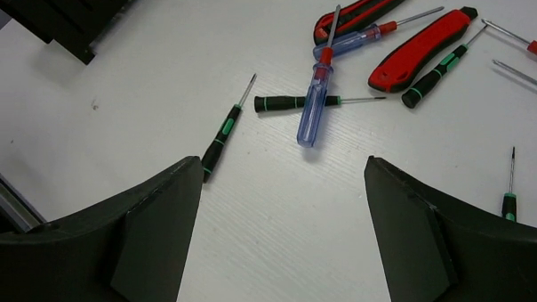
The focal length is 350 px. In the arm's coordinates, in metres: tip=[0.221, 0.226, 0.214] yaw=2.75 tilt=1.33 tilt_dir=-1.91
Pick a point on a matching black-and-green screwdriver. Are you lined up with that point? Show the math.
Matching black-and-green screwdriver: at (425, 85)
Spot straight below the gripper: (329, 235)
Offset right in the picture ≈ 0.111 m
Offset up in the picture ≈ 0.147 m
Picture right, in the arm's axes = (cos(yaw), sin(yaw)) = (cos(2.75), sin(2.75)) = (-0.924, 0.382)
Picture up, in the arm's axes = (-sin(yaw), cos(yaw)) = (-0.382, -0.924)
Move = offset right × picture right + offset up × picture up = 0.111 × (-0.924, 0.382) + 0.147 × (-0.382, -0.924) = (-0.159, -0.093) m
Target = tip + move = (0.221, 0.226) + (-0.159, -0.093) = (0.062, 0.133) m
Length of the move = √((-0.159)² + (-0.093)²) = 0.184 m
Lined up (within 0.02 m)? 0.184 ≥ 0.02, so no
